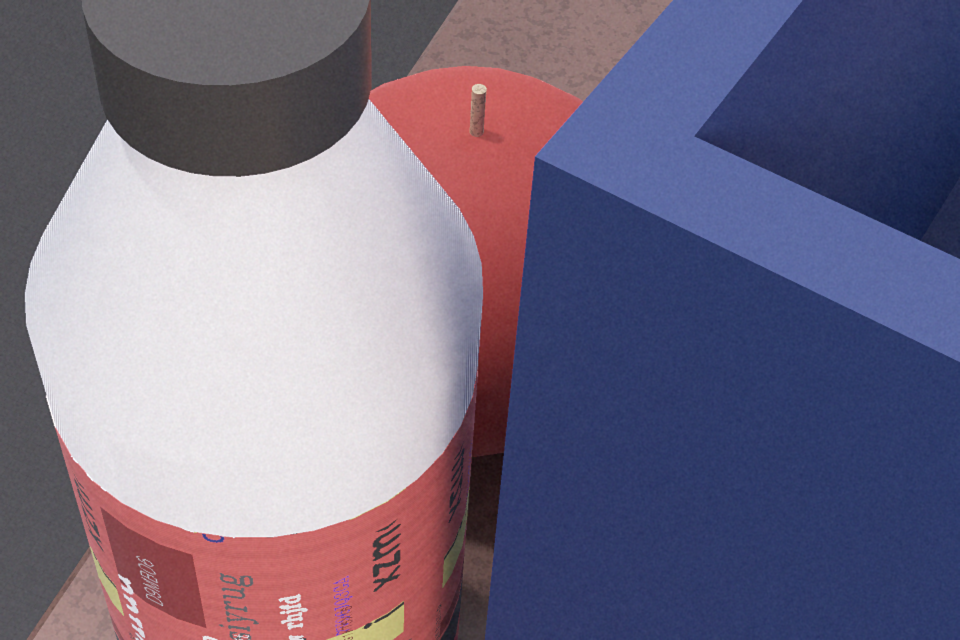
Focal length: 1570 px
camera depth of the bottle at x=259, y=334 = 17.6 cm
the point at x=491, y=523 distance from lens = 30.6 cm
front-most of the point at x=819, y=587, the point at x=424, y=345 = the point at x=819, y=587
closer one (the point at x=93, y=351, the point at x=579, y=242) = the point at x=579, y=242
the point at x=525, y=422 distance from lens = 15.9 cm
